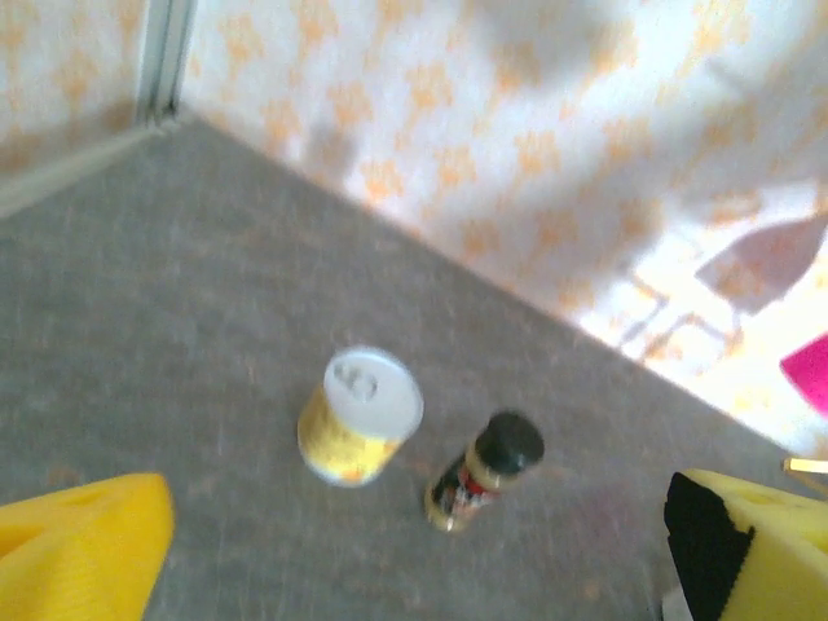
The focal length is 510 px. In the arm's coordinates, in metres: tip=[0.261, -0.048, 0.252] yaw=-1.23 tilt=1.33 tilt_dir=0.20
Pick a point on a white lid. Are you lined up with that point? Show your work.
White lid: at (371, 393)
Where the gripper would land if lowered straight down: below the image
Offset right in the image ≈ 0.063 m
Offset up in the image ≈ 0.180 m
Image right, in the arm's axes = (cos(yaw), sin(yaw)) = (cos(-1.23), sin(-1.23)) = (0.334, -0.942)
Image up, in the arm's axes = (-sin(yaw), cos(yaw)) = (0.942, 0.334)
Move = offset right × image right + offset up × image up = 0.063 × (0.334, -0.942) + 0.180 × (0.942, 0.334) = (0.191, 0.001) m
Target = tip + move = (0.261, -0.048) + (0.191, 0.001) = (0.452, -0.047) m
Distance to move = √(0.191² + 0.001²) = 0.191 m
Lined up (within 0.02 m)? 0.191 ≥ 0.02, so no
